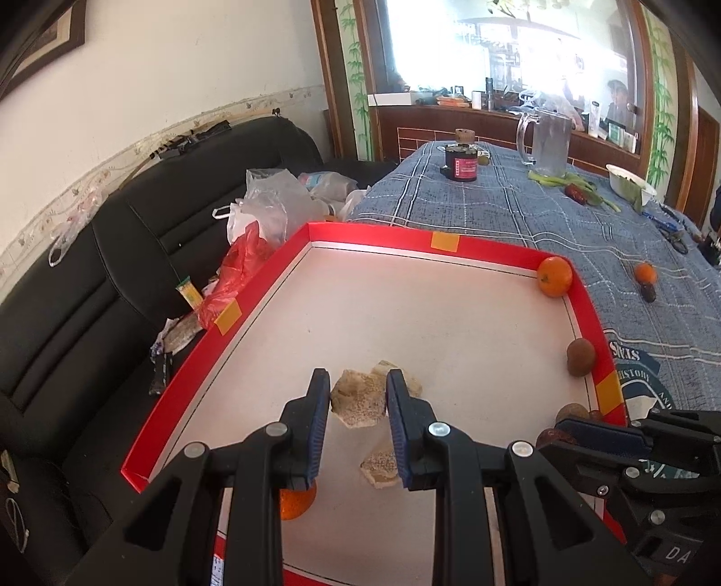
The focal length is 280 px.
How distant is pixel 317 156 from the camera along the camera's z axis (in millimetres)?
1186

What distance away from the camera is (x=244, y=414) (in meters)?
0.143

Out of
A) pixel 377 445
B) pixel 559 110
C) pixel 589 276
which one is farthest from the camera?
pixel 559 110

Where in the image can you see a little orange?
[646,272]

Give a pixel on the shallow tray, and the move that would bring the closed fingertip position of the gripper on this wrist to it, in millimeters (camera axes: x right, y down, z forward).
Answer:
(397,236), offset (36, -97, 115)

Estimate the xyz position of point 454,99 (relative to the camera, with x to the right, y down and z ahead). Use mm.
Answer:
(378, -811, 826)

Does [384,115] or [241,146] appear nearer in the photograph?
[241,146]

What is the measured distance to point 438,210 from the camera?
32.8 cm

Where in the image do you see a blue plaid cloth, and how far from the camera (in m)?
(518, 211), 0.317 m

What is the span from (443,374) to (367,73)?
1.345 metres

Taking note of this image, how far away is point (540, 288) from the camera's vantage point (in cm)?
20.1

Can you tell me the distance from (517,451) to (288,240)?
8.87 inches

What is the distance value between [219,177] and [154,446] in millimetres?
977

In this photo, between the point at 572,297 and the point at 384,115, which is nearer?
the point at 572,297

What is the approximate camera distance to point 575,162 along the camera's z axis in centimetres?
68.8

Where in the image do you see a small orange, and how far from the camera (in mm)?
(296,500), 88 mm

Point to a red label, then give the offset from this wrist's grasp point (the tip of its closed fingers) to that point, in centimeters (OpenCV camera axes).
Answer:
[461,165], offset (16.8, -26.3, 26.0)

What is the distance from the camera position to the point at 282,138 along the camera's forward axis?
3.311 ft

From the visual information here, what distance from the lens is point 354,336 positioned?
0.185 meters

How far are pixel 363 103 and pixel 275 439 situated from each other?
1535mm

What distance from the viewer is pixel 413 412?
0.087 metres

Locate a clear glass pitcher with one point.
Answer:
(545,142)

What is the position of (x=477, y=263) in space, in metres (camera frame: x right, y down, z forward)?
(0.108, -0.037, 0.233)
